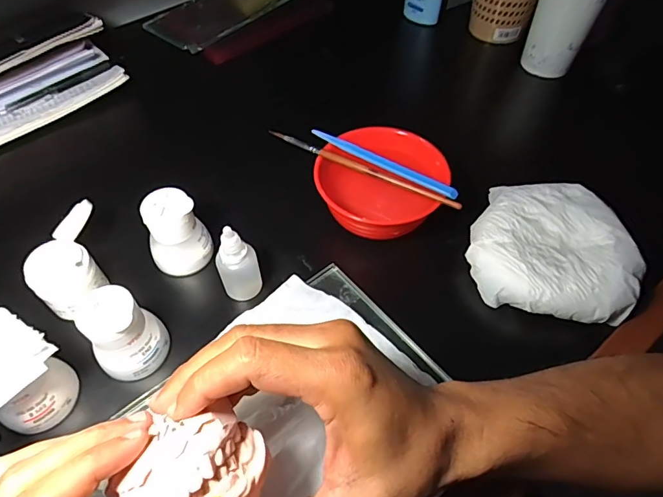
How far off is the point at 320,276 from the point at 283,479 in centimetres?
16.1

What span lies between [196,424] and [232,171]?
437 millimetres

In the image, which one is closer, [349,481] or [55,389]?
[349,481]

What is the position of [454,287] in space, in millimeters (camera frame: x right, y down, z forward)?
(108, 34, 401)

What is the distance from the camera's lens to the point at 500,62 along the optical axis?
606 millimetres

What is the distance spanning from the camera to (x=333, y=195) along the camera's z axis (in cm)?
40.7

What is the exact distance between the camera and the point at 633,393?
25.6 centimetres

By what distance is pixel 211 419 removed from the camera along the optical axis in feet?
0.657

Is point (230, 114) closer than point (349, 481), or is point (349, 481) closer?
point (349, 481)

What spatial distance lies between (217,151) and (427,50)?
329 millimetres

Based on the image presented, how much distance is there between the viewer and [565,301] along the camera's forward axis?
1.088 ft

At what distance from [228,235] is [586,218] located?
277 millimetres

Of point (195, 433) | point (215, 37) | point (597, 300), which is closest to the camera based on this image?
point (195, 433)

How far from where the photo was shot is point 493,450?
0.225 meters

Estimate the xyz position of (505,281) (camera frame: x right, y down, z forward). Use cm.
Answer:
(13.2, 2.5, 34.5)

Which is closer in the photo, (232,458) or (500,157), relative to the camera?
(232,458)

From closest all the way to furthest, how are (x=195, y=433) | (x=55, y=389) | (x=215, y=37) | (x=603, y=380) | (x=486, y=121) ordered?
(x=195, y=433)
(x=603, y=380)
(x=55, y=389)
(x=215, y=37)
(x=486, y=121)

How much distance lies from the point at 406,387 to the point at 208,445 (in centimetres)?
9.5

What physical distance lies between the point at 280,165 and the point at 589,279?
0.371 meters

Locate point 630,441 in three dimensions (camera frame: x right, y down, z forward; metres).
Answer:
(0.162, 0.105, 0.250)

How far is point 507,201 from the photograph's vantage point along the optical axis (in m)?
0.379

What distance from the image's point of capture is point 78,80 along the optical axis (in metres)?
0.505

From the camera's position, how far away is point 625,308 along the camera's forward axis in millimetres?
339
